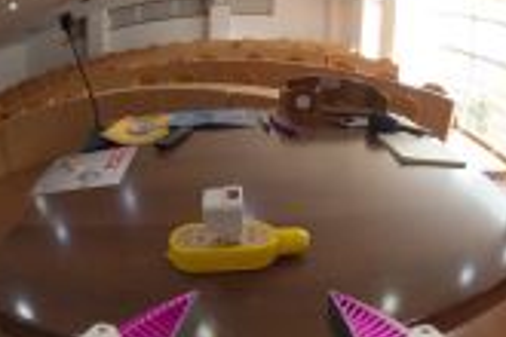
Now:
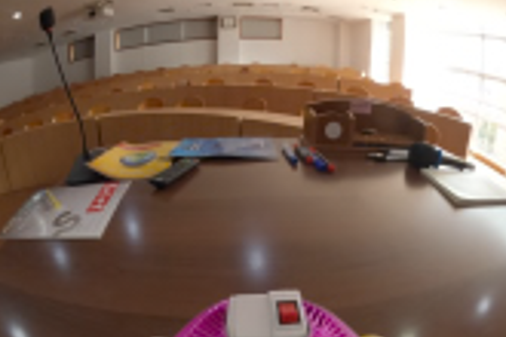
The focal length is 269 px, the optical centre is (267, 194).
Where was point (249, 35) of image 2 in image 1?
[241, 11]
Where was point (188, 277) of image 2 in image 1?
[183, 202]
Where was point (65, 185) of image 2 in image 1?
[82, 152]
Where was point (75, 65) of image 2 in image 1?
[67, 47]
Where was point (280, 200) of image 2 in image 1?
[252, 155]
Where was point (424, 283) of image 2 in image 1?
[351, 210]
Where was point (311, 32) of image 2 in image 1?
[302, 8]
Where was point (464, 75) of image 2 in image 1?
[454, 53]
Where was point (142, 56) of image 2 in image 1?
[134, 34]
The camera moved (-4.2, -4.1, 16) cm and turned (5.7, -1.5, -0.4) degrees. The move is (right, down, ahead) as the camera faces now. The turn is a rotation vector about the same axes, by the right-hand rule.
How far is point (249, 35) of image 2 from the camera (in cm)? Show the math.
Same point in image 1: (241, 11)
Lens distortion: too large to triangulate
Estimated depth ≈ 630.2 cm
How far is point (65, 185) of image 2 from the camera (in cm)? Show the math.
Same point in image 1: (82, 152)
Lens distortion: too large to triangulate
Estimated depth ≈ 51.4 cm
